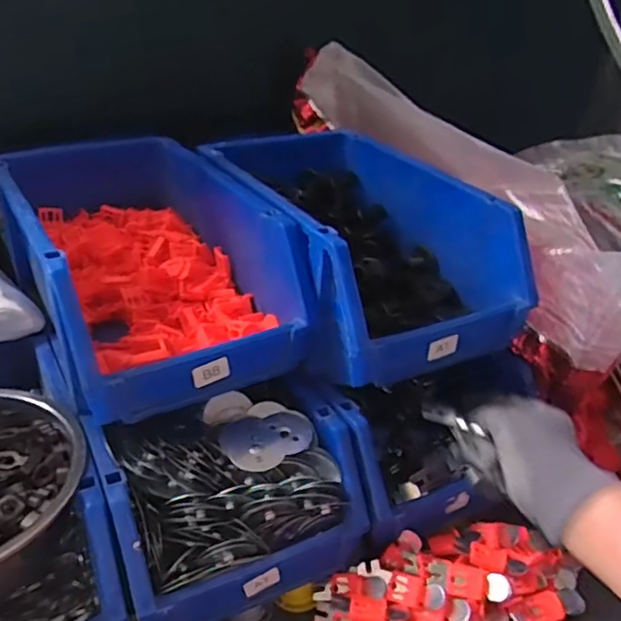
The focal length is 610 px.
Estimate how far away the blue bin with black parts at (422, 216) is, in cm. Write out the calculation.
Edge pixels: (200, 149), (536, 300)
True size: about 39.0 cm
Apparent size = sqrt((536 - 200)^2 + (300 - 149)^2) = 368 px
Distance from the camera = focal length * true size / apparent size = 610 * 39.0 / 368 = 64.6 cm
